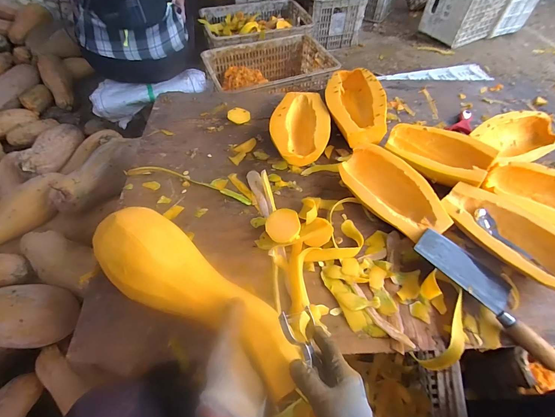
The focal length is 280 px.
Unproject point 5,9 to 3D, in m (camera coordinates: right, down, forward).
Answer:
(-1.531, -1.120, 1.578)

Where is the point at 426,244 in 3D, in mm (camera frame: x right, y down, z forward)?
(276, 67, 523)

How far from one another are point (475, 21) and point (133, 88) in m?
2.023

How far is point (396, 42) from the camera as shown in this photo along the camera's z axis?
179.0 cm

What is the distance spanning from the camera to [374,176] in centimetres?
62.9

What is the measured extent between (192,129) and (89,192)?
1.214 feet

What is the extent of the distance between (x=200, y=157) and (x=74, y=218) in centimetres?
46.5

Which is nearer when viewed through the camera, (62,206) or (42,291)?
(42,291)

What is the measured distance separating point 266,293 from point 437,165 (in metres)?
0.457

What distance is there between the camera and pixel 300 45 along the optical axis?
1.367 meters

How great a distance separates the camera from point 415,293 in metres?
0.520

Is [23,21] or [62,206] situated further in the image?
[23,21]

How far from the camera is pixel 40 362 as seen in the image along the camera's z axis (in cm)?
63.8

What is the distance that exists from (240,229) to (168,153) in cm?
30.0

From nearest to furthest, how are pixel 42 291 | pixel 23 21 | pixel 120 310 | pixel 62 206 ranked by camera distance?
pixel 120 310 < pixel 42 291 < pixel 62 206 < pixel 23 21

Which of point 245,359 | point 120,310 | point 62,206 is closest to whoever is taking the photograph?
point 245,359

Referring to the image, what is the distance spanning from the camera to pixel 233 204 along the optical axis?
2.044ft

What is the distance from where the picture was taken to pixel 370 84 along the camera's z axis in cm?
75.6

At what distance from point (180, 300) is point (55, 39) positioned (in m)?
1.632

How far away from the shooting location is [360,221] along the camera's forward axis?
616 mm

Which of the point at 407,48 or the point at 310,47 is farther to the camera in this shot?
the point at 407,48

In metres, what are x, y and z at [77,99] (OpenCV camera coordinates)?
(-1.042, -0.571, 1.464)

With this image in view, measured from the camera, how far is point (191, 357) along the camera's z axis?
463 millimetres
